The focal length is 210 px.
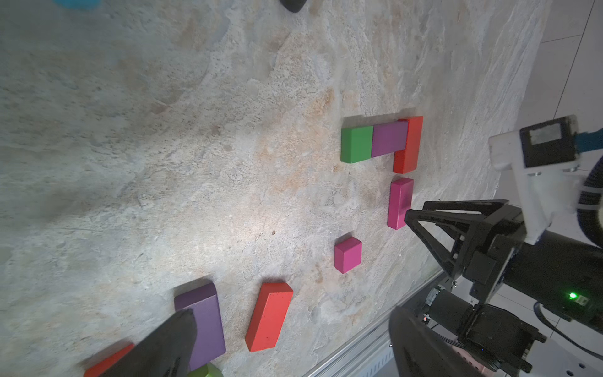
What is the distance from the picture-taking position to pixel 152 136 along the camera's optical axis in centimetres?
12.5

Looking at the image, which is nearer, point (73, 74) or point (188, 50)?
point (73, 74)

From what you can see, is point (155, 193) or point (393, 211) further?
point (393, 211)

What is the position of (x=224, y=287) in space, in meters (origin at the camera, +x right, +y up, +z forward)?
(-0.058, -0.071, 0.179)

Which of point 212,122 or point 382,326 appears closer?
point 212,122

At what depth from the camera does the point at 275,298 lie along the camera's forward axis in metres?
0.194

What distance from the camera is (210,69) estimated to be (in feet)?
0.433

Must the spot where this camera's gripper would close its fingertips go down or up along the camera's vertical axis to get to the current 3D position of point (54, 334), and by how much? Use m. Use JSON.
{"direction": "down", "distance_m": 0.026}

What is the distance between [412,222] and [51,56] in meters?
0.318

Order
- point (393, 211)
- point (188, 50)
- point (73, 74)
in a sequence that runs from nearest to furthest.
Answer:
point (73, 74) → point (188, 50) → point (393, 211)

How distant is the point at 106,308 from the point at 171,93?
0.134 metres

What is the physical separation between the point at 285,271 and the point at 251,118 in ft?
0.451

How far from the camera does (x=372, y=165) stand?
0.240 meters

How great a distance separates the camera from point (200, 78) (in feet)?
0.428

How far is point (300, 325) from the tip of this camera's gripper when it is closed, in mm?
177

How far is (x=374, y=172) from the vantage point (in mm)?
245

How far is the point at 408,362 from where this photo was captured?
3.11 inches

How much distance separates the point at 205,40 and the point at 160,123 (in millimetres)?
54

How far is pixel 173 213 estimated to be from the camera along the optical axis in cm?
14.3

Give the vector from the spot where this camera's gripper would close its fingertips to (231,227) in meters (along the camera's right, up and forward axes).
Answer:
(-0.049, 0.028, 0.072)

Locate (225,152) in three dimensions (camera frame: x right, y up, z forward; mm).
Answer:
(-48, 30, 150)

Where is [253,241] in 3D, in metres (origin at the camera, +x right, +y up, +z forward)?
(-0.034, -0.036, 0.182)

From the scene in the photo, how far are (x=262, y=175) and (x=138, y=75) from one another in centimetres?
9.3

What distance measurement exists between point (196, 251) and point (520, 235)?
270 millimetres

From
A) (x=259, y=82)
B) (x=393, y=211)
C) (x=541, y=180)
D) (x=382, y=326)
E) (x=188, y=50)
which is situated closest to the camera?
(x=188, y=50)

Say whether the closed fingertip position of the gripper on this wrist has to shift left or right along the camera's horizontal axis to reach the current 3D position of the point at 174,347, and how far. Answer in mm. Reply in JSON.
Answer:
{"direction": "left", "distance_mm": 44}

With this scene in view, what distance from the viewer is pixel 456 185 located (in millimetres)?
380
